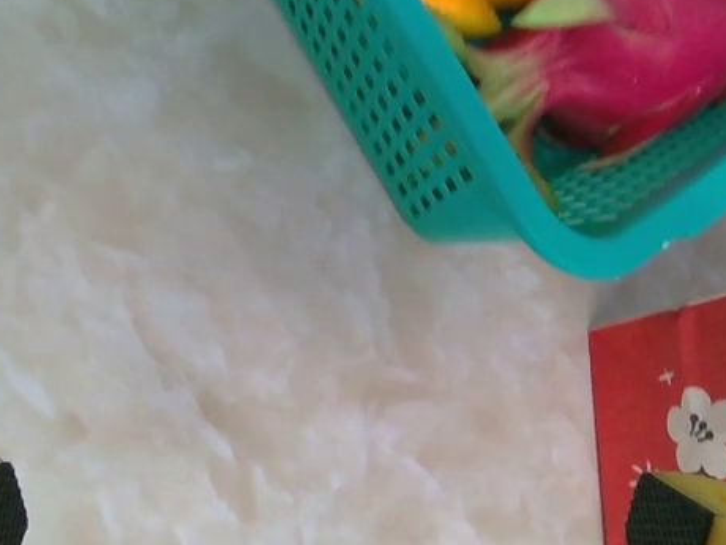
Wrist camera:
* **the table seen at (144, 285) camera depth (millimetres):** 238
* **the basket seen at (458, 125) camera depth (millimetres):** 190
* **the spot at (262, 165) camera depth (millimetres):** 272
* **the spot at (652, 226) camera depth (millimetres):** 208
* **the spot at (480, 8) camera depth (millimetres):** 299
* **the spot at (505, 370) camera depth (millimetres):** 300
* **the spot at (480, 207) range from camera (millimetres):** 227
